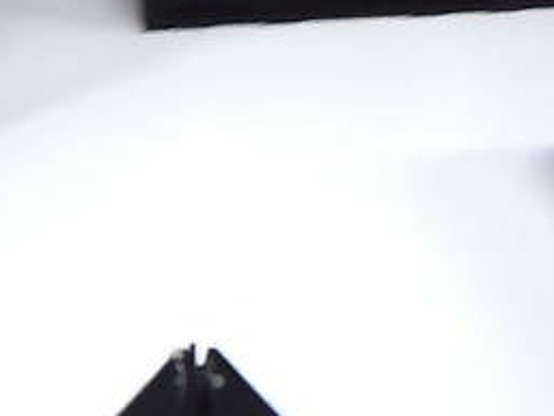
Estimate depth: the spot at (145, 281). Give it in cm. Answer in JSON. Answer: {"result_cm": 37.0}
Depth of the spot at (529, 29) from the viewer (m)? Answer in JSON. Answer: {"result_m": 0.592}
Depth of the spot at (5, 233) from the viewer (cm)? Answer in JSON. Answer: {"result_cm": 39.0}
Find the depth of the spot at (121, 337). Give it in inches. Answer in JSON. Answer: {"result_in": 13.5}
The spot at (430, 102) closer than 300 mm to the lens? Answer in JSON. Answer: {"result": false}
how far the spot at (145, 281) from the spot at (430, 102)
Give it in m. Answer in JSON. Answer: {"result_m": 0.204}
